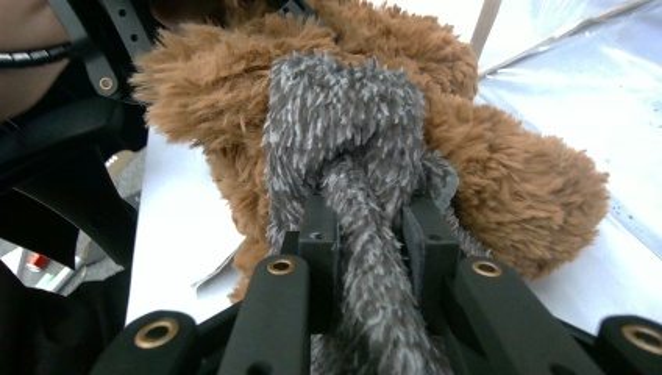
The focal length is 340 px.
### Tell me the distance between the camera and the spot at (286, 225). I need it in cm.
9.6 centimeters

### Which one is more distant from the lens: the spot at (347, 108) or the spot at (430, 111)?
the spot at (430, 111)

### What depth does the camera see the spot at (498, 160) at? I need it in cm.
12.9 centimeters

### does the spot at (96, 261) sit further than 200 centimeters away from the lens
no

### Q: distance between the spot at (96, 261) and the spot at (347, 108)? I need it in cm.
152.2 centimeters

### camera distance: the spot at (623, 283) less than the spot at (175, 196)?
yes

